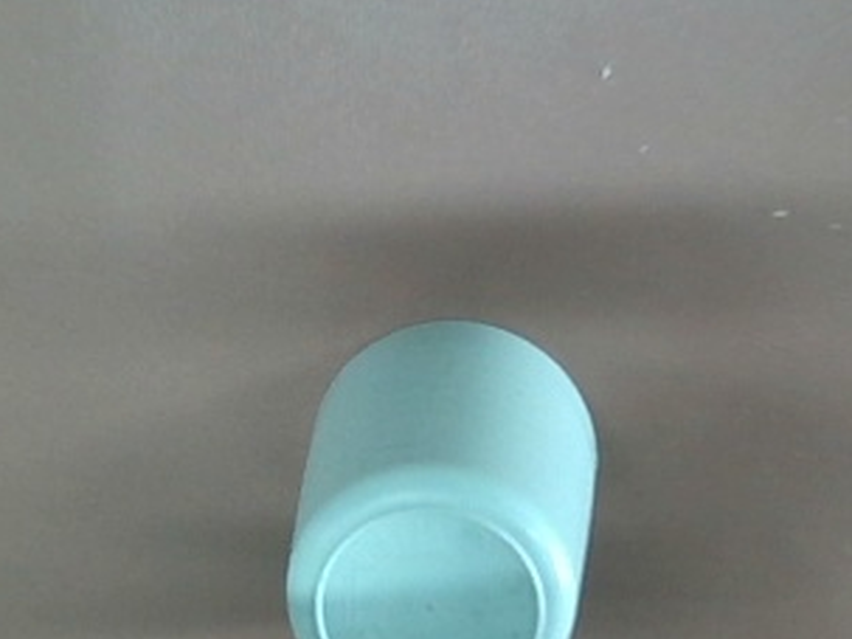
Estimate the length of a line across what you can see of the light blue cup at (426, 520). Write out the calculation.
Actual size ≈ 5.7 cm
Edges: (302, 501), (586, 546)
Size in the image = √((586 − 302)² + (546 − 501)²) = 288 px
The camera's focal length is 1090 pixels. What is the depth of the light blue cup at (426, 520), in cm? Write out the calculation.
Distance = focal length × actual size / size in the image = 1090 × 5.7 / 288 = 21.6 cm
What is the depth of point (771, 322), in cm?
27.7
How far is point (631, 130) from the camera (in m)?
0.263
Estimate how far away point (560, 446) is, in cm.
25.1
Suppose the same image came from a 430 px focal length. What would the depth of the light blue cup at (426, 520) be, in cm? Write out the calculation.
Distance = focal length × actual size / size in the image = 430 × 5.7 / 288 = 8.5 cm
